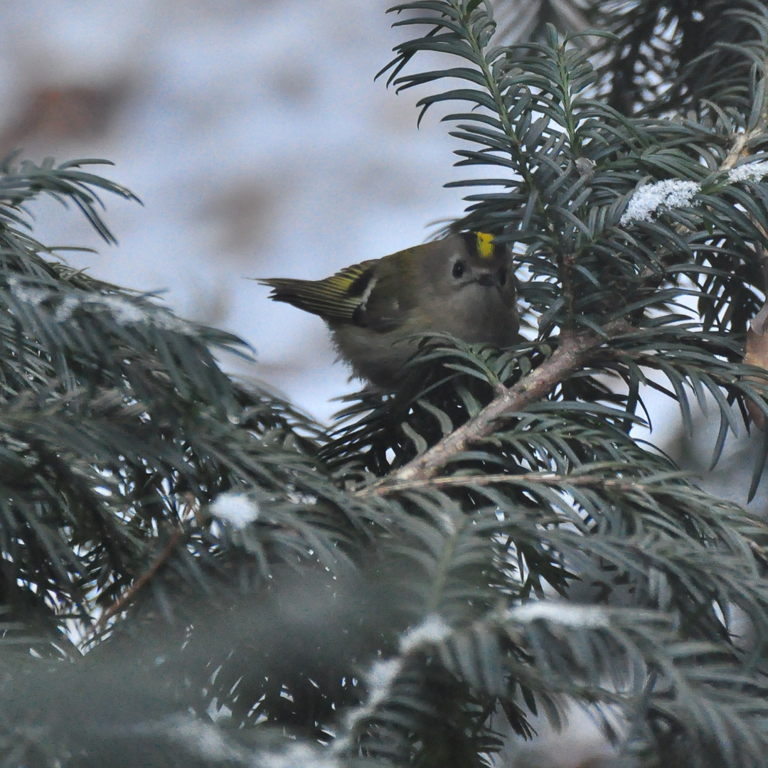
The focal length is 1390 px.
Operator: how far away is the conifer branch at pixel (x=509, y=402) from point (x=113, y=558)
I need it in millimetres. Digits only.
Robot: 136
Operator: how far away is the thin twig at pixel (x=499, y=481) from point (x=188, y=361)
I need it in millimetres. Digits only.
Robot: 104
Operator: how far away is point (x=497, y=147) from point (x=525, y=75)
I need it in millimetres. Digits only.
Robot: 28
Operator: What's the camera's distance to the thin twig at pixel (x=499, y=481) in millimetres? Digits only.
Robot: 417
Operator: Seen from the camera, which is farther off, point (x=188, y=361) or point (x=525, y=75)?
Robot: point (x=525, y=75)
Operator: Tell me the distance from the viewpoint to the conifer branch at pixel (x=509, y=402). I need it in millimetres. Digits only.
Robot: 466
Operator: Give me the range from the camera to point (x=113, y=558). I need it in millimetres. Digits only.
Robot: 412
